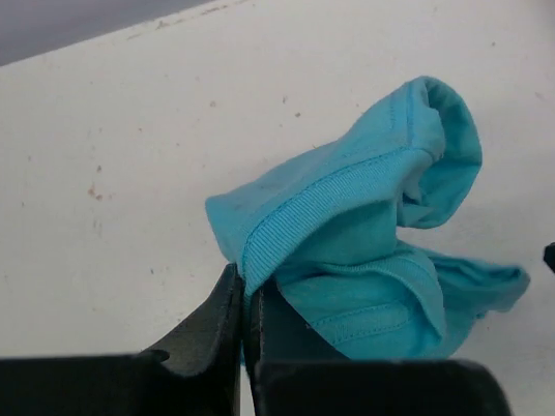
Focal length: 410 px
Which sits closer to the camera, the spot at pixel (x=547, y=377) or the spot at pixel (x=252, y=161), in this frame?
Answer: the spot at pixel (x=547, y=377)
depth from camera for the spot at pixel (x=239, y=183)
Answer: 0.470 meters
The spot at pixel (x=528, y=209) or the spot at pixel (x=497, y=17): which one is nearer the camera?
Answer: the spot at pixel (x=528, y=209)
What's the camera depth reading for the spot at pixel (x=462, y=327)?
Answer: 0.354 meters
